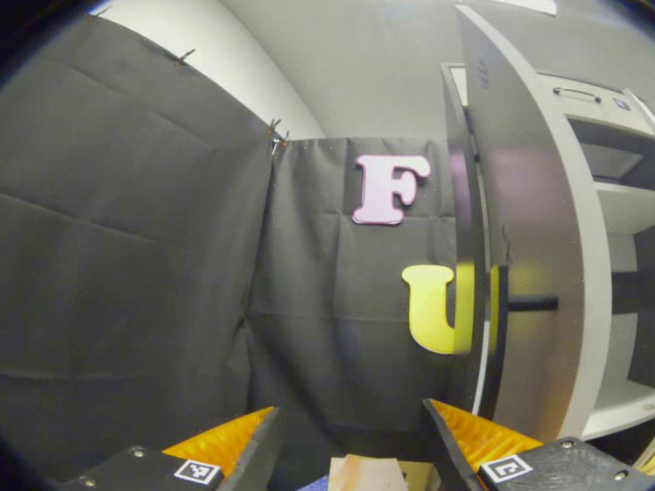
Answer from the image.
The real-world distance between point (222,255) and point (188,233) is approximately 14.9 cm.
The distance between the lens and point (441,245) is 84.2 cm.
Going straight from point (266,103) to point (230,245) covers 167.3 cm.
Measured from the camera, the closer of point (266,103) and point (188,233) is point (188,233).
